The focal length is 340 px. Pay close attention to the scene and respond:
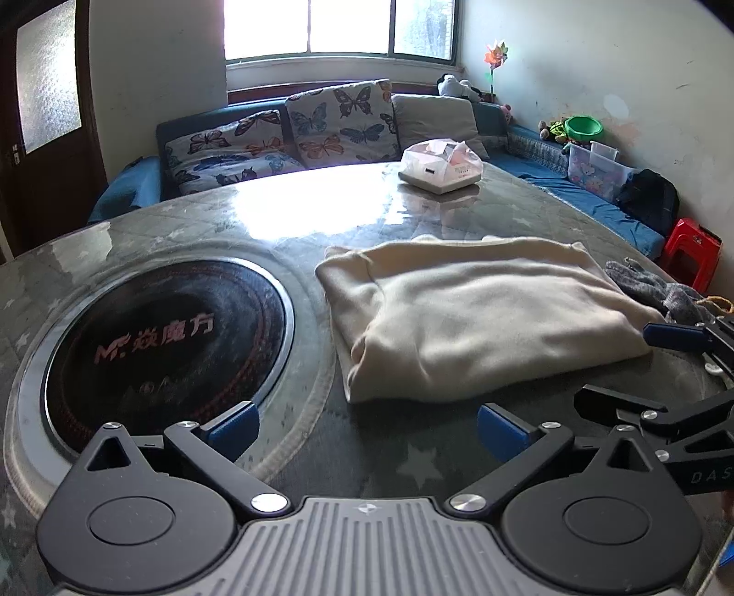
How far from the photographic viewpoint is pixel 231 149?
142.1 cm

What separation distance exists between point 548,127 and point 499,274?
238.8 centimetres

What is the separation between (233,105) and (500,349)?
1951 millimetres

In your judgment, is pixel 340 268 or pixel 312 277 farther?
pixel 312 277

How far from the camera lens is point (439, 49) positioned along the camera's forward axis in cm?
232.8

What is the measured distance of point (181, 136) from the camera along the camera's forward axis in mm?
1333

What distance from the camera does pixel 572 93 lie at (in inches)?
62.83

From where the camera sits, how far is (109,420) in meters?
0.172

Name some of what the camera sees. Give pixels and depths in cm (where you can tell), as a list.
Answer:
- shiny clear sheet (275, 215)
- cream-white soft knitted garment (482, 316): 21.9 cm

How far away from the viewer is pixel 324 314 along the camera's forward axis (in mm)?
255

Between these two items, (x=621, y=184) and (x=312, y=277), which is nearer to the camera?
(x=312, y=277)

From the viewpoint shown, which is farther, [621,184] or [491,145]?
[491,145]

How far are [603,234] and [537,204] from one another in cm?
11.5

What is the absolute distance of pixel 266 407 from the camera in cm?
19.1

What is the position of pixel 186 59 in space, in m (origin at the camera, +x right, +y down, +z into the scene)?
(-0.966, -1.399, 1.204)

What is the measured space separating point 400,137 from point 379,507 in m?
2.060

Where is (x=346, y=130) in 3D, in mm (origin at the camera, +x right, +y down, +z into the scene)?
(-117, -1022, 1610)

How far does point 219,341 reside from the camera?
23.4 cm
